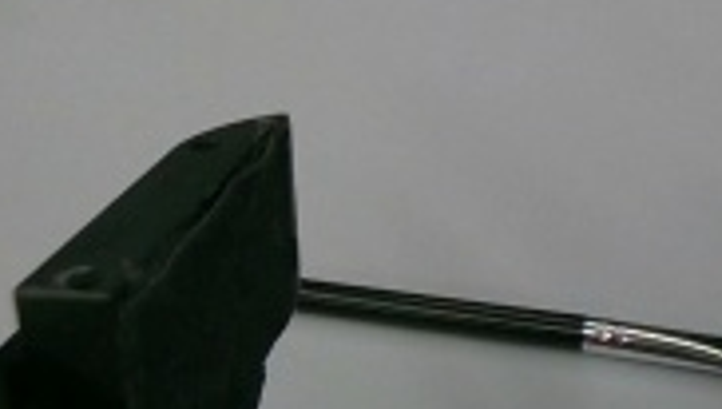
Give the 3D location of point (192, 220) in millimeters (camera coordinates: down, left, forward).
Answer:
(1, 14, 81)

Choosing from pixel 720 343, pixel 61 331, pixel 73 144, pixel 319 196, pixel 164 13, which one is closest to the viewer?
pixel 61 331

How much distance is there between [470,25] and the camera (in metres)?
0.26

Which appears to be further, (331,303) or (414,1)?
(414,1)

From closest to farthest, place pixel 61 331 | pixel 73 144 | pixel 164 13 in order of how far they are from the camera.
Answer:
pixel 61 331 < pixel 73 144 < pixel 164 13

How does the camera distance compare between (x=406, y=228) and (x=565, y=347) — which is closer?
(x=565, y=347)

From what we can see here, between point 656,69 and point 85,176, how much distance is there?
0.513 feet

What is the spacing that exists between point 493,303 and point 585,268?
23 millimetres

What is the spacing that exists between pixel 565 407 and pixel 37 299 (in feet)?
0.43

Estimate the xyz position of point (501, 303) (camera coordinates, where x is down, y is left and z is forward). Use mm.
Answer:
(23, -32, 198)

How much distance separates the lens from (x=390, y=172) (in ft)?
0.74

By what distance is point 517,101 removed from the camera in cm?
23.4

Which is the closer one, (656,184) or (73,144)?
(656,184)

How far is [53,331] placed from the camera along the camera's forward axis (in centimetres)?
7.2

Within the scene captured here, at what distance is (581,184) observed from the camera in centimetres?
21.3

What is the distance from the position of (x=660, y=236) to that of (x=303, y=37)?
4.87 inches

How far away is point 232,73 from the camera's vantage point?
0.26 m

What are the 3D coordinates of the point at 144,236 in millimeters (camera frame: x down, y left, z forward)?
(2, 18, 79)

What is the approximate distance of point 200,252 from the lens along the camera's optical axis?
0.265 feet

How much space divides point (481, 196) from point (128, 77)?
0.11 metres

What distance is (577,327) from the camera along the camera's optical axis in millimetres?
188

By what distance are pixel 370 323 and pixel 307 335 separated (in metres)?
0.01

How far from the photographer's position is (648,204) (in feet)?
0.67
